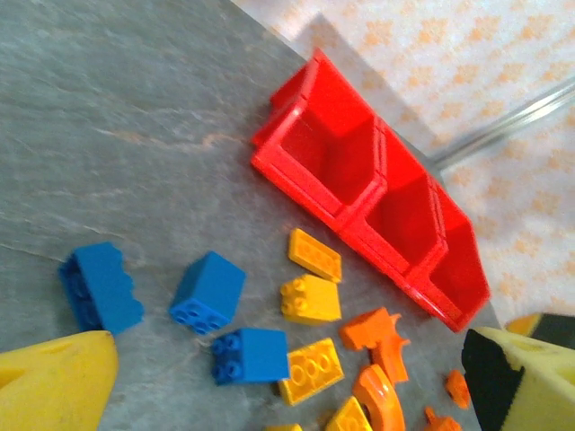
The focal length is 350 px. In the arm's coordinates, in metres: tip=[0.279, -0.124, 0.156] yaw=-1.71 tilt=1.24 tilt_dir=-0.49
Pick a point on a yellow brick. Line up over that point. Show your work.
Yellow brick: pixel (310, 301)
Going straight down, the gripper lands at: (87, 409)
Error right in the picture: about 0.135 m
Error up in the picture: about 0.089 m
Picture right, in the arm's axes = (cos(yaw), sin(yaw)) = (cos(-1.71), sin(-1.71)) = (-0.139, -0.990)
Picture up, in the arm's axes = (-sin(yaw), cos(yaw)) = (0.990, -0.139)
Move = error right * picture right + error up * picture up = 0.135 * (-0.139, -0.990) + 0.089 * (0.990, -0.139) = (0.069, -0.146) m
Target = tip + move = (0.279, -0.124) + (0.069, -0.146) = (0.348, -0.270) m
Length of the move = sqrt(0.069^2 + (-0.146)^2) = 0.161 m
Lined up to begin with (within 0.02 m)? 0.161 >= 0.02, so no
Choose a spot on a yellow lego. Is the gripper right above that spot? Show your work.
Yellow lego: pixel (314, 364)
Going straight down, the gripper lands at: (87, 409)
Error right in the picture: about 0.148 m
Error up in the picture: about 0.044 m
Picture right, in the arm's axes = (cos(yaw), sin(yaw)) = (cos(-1.71), sin(-1.71)) = (-0.139, -0.990)
Picture up, in the arm's axes = (-sin(yaw), cos(yaw)) = (0.990, -0.139)
Move = error right * picture right + error up * picture up = 0.148 * (-0.139, -0.990) + 0.044 * (0.990, -0.139) = (0.023, -0.153) m
Target = tip + move = (0.279, -0.124) + (0.023, -0.153) = (0.302, -0.277) m
Length of the move = sqrt(0.023^2 + (-0.153)^2) = 0.155 m
Lined up (within 0.02 m)? 0.155 >= 0.02, so no
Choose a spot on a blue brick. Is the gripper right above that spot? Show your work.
Blue brick: pixel (250, 355)
Going straight down, the gripper lands at: (87, 409)
Error right in the picture: about 0.078 m
Error up in the picture: about 0.035 m
Picture right, in the arm's axes = (cos(yaw), sin(yaw)) = (cos(-1.71), sin(-1.71)) = (-0.139, -0.990)
Picture up, in the arm's axes = (-sin(yaw), cos(yaw)) = (0.990, -0.139)
Move = error right * picture right + error up * picture up = 0.078 * (-0.139, -0.990) + 0.035 * (0.990, -0.139) = (0.024, -0.082) m
Target = tip + move = (0.279, -0.124) + (0.024, -0.082) = (0.303, -0.206) m
Length of the move = sqrt(0.024^2 + (-0.082)^2) = 0.085 m
Lined up (within 0.02 m)? 0.085 >= 0.02, so no
